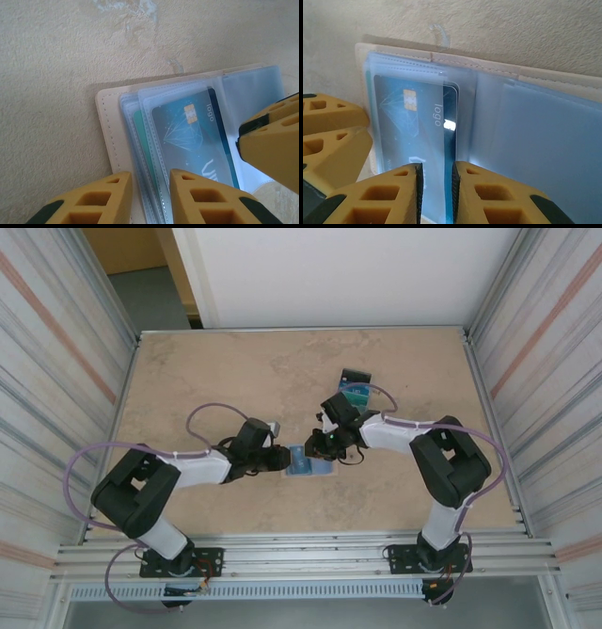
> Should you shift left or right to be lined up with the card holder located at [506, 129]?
right
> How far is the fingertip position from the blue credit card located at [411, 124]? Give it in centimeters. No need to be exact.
approximately 3 centimetres
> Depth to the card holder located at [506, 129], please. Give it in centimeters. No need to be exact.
approximately 9 centimetres
